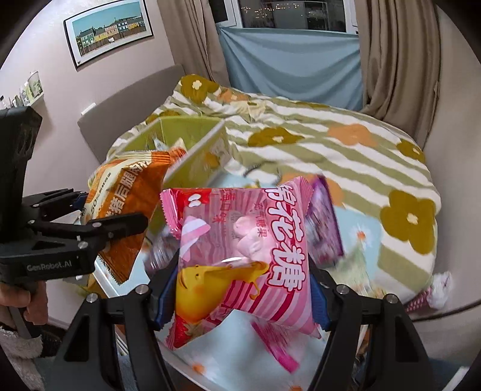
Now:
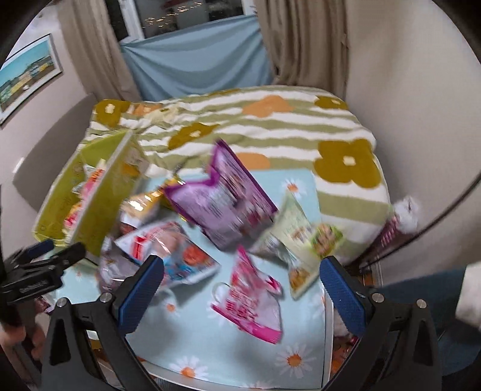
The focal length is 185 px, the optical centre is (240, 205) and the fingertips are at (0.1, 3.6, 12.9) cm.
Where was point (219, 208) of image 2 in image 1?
[300, 242]
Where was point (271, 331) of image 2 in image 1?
[292, 362]
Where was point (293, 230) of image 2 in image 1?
[354, 282]
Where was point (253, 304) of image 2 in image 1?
[291, 334]
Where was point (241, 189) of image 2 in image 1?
[325, 230]
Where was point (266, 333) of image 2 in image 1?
[288, 362]
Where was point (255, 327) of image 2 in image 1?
[282, 354]
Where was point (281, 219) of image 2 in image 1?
[346, 267]
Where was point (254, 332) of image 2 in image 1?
[279, 358]
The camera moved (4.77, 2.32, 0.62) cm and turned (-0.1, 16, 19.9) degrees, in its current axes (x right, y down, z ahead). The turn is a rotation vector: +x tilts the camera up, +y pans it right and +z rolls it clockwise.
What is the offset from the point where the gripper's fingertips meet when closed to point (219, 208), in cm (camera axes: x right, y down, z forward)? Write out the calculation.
Same point in image 1: (300, 242)
Lens distortion: too large to triangulate
Depth ≈ 21.9 cm
Right of the camera = (x − centre x) × depth / focal length = (219 − 240) × 21.9 / 185 = -2.5 cm
Down from the camera = (y − centre y) × depth / focal length = (208 − 205) × 21.9 / 185 = 0.4 cm
Offset = (right, down, depth) − fingertips = (-2.5, 0.4, 21.9) − (0.1, 3.6, 12.9) = (-2.6, -3.2, 9.0) cm
Between the fingers? no
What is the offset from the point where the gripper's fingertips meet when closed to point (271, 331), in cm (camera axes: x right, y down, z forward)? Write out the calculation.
Same point in image 1: (292, 362)
Lens distortion: too large to triangulate
Depth ≈ 18.0 cm
Right of the camera ≈ 3.6 cm
Down from the camera ≈ 15.0 cm
Offset = (right, down, depth) − fingertips = (3.6, 15.0, 18.0) − (0.1, 3.6, 12.9) = (3.5, 11.4, 5.1) cm
Between the fingers? no
